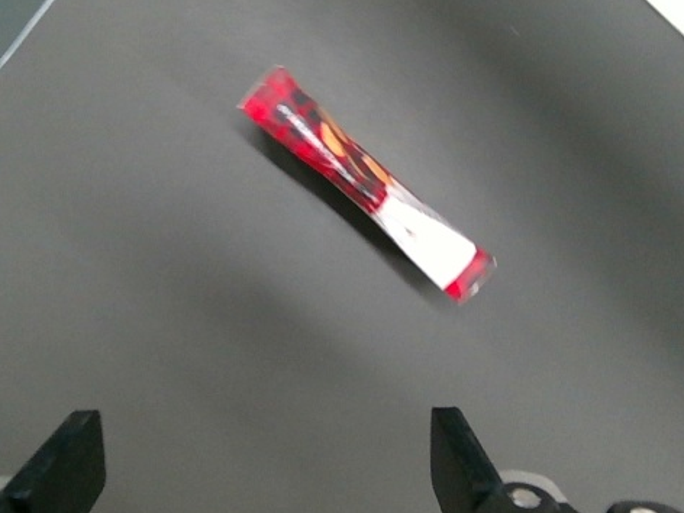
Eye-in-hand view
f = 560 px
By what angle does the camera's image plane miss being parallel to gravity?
82°

